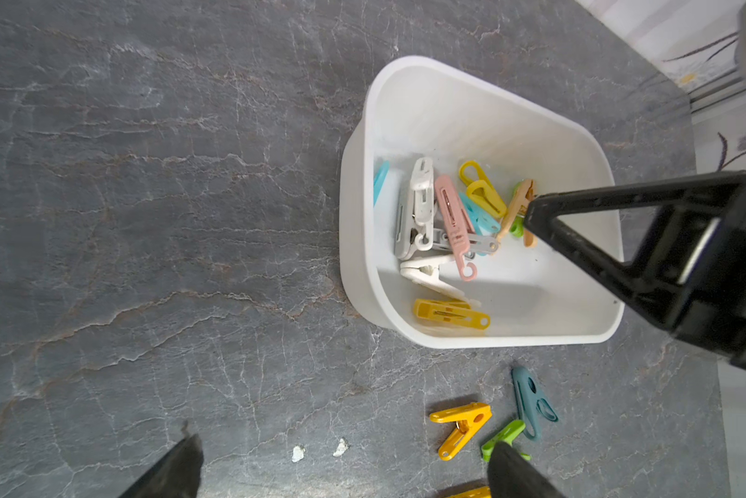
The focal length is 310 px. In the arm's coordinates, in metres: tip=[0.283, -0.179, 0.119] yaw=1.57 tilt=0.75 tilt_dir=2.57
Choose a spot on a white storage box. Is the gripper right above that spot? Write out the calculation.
White storage box: pixel (434, 113)
Where the gripper would land: (262, 388)
Gap right in the image ≈ 0.111 m
Gap up in the image ≈ 0.178 m
Image right, in the arm's axes = (cos(yaw), sin(yaw)) = (cos(1.57), sin(1.57)) = (0.001, 1.000)
Image up, in the arm's axes = (-sin(yaw), cos(yaw)) = (-1.000, 0.001)
Move = gap right * image right + gap up * image up = 0.111 * (0.001, 1.000) + 0.178 * (-1.000, 0.001) = (-0.178, 0.111) m
New position = tip + move = (0.283, -0.179) + (-0.178, 0.111) = (0.105, -0.068) m
Distance to move = sqrt((-0.178)^2 + 0.111^2) = 0.210 m
Lined up (within 0.02 m)? 0.210 >= 0.02, so no
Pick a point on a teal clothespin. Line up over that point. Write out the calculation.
Teal clothespin: pixel (527, 390)
Where the gripper would land: (262, 388)
Gap right in the image ≈ 0.222 m
Gap up in the image ≈ -0.018 m
Image right, in the arm's axes = (cos(yaw), sin(yaw)) = (cos(1.57), sin(1.57)) = (0.001, 1.000)
Image up, in the arm's axes = (-sin(yaw), cos(yaw)) = (-1.000, 0.001)
Move = gap right * image right + gap up * image up = 0.222 * (0.001, 1.000) + (-0.018) * (-1.000, 0.001) = (0.018, 0.222) m
New position = tip + move = (0.283, -0.179) + (0.018, 0.222) = (0.301, 0.043) m
Distance to move = sqrt(0.018^2 + 0.222^2) = 0.223 m
Already lined up (within 0.02 m)? 0.223 >= 0.02, so no
